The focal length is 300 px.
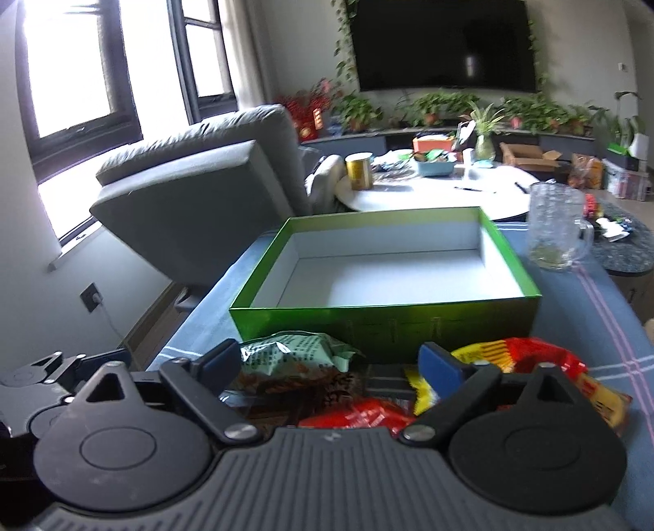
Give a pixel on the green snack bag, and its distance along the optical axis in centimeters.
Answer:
(294,355), 19.3 centimeters

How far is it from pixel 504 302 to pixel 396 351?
0.335 ft

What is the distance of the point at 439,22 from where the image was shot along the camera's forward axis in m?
1.70

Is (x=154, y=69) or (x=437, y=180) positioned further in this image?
(x=154, y=69)

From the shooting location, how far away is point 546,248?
322 mm

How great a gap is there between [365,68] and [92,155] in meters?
2.07

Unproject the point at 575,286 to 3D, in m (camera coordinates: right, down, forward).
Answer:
(0.309, 0.020, 0.290)

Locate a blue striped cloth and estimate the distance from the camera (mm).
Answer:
(581, 327), 239 mm

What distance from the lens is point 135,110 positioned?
1101mm

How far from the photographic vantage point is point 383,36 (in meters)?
1.87

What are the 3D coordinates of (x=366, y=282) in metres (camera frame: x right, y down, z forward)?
(0.045, 0.015, 0.379)

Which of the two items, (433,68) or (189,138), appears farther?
(433,68)

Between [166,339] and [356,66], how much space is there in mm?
2346

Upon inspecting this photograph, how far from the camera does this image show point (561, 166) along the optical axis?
1.77 meters

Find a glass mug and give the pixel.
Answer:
(556,229)

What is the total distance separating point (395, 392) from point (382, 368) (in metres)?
0.03

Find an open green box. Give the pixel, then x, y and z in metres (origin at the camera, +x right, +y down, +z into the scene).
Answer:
(384, 323), at (0.044, 0.042, 0.240)

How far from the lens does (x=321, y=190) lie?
2.951 feet

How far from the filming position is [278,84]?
2.23 meters

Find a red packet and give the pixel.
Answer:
(527, 360)

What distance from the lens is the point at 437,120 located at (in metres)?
2.08
